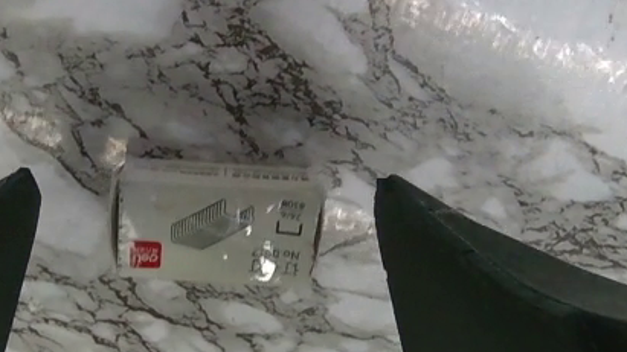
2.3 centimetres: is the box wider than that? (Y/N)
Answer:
Y
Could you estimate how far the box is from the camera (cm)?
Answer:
16
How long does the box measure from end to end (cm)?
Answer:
6
